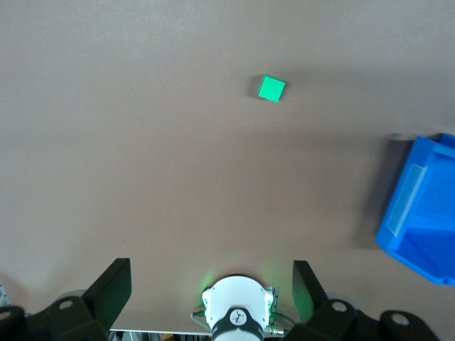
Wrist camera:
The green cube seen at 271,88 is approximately 1.5 in in width.
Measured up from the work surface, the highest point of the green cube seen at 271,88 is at 1.3 in.
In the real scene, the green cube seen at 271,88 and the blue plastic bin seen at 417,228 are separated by 18.2 in, point to point.
